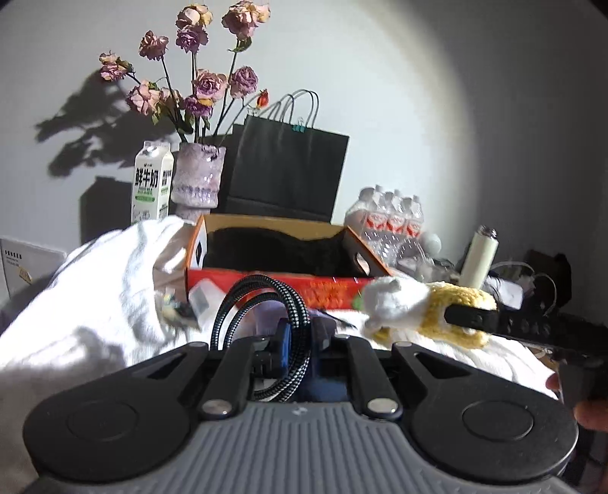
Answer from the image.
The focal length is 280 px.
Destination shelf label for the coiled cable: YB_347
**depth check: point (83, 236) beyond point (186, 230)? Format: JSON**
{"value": true}

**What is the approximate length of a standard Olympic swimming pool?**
A standard Olympic swimming pool is 50 metres long.

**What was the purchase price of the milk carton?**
Cannot be determined from the photo.

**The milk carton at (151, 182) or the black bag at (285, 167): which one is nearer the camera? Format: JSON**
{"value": "milk carton"}

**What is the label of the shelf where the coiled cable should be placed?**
Shelf label YB_347

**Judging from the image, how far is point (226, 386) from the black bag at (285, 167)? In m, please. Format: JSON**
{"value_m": 0.621}

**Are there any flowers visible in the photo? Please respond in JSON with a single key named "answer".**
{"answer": "yes"}

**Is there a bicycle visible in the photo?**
No, there is no bicycle visible in the photo.

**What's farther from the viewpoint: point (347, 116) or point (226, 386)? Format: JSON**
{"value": "point (347, 116)"}

